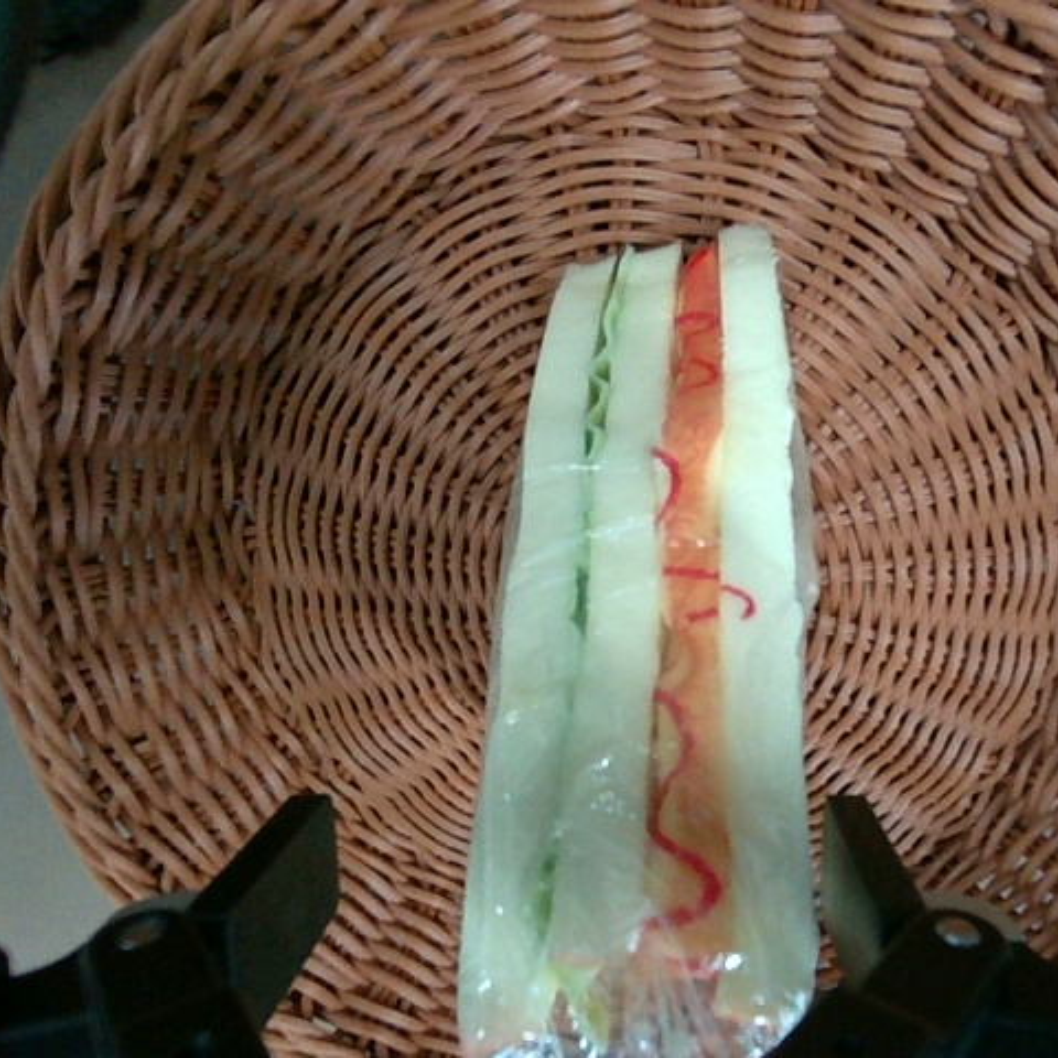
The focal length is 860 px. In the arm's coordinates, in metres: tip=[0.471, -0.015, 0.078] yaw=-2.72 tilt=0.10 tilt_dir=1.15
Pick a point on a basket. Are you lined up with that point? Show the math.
Basket: at (206, 554)
Spot straight below the gripper: (586, 814)
Offset right in the picture ≈ -0.107 m
Offset up in the picture ≈ 0.035 m
Picture right, in the arm's axes = (cos(yaw), sin(yaw)) = (cos(-2.72), sin(-2.72)) = (-0.912, -0.409)
Picture up, in the arm's axes = (-sin(yaw), cos(yaw)) = (0.409, -0.912)
Move = offset right × picture right + offset up × picture up = -0.107 × (-0.912, -0.409) + 0.035 × (0.409, -0.912) = (0.112, 0.012) m
New position = tip + move = (0.471, -0.015) + (0.112, 0.012) = (0.583, -0.003) m
Length of the move = √(0.112² + 0.012²) = 0.113 m
Lined up (within 0.02 m)? 0.113 ≥ 0.02, so no
